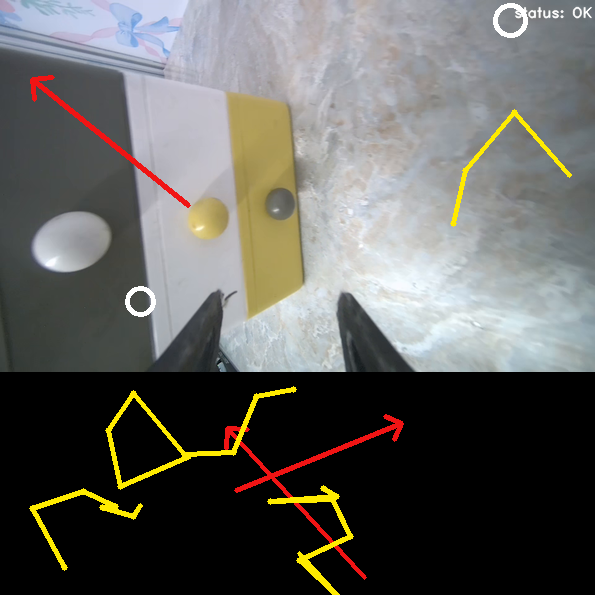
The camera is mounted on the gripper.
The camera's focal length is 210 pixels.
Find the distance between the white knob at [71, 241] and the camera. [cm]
I'd estimate 11.3 centimeters.

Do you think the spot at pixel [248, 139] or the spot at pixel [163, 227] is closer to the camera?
The spot at pixel [163, 227] is closer.

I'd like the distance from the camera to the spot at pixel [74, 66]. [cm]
12.2 centimeters, roughly.

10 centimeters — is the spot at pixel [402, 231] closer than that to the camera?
no

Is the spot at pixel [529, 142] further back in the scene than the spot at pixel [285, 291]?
no

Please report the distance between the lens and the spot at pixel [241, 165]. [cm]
18.2 centimeters.

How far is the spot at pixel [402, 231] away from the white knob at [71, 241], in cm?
About 20.7 centimeters.

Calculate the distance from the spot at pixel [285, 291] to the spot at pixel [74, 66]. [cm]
Straight line: 22.6 centimeters.

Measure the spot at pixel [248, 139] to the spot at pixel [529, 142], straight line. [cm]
That's roughly 17.8 centimeters.

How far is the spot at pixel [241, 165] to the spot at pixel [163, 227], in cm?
About 7.3 centimeters.

